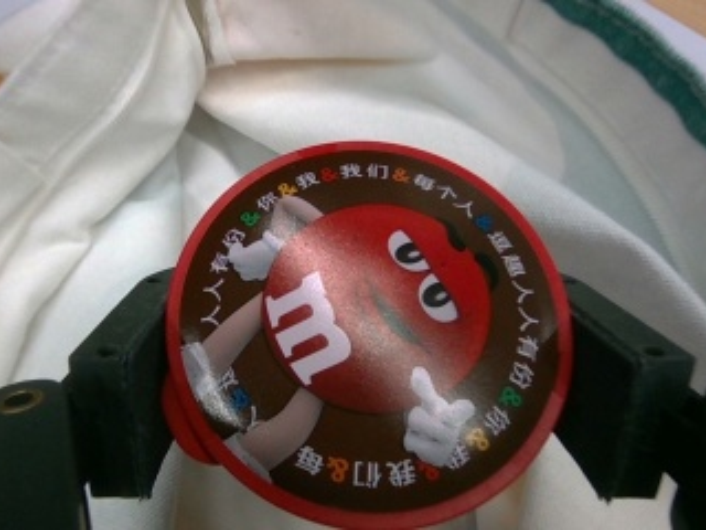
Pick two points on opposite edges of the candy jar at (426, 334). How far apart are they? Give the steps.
Actual span ~ 6.6 cm
Endpoints: (166, 334), (568, 334)
Apparent span = 568 - 166 = 402 px
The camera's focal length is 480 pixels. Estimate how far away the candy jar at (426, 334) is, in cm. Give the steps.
Distance = focal length * actual span / apparent span = 480 * 6.6 / 402 = 7.9 cm
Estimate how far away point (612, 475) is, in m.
0.071
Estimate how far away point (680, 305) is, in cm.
11.1
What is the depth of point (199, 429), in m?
0.073
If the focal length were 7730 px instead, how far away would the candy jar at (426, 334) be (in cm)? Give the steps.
Distance = focal length * actual span / apparent span = 7730 * 6.6 / 402 = 126.9 cm
